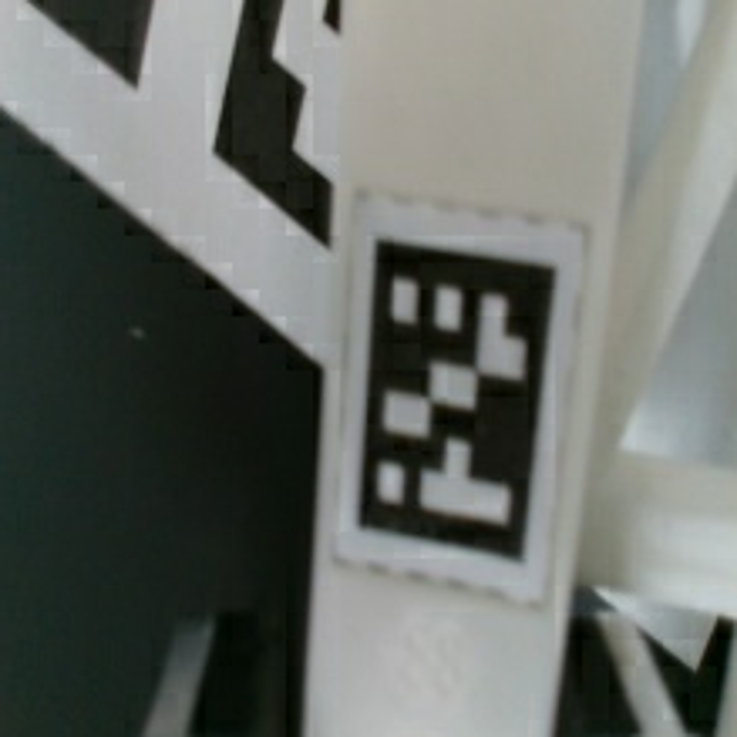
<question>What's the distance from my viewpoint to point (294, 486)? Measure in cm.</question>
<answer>9.6</answer>
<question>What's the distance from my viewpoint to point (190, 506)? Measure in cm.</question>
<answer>9.8</answer>
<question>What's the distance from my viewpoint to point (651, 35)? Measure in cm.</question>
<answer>8.3</answer>
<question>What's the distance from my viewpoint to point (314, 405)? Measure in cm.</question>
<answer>9.4</answer>
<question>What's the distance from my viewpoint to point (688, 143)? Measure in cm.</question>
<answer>8.4</answer>
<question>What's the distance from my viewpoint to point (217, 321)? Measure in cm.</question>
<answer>9.3</answer>
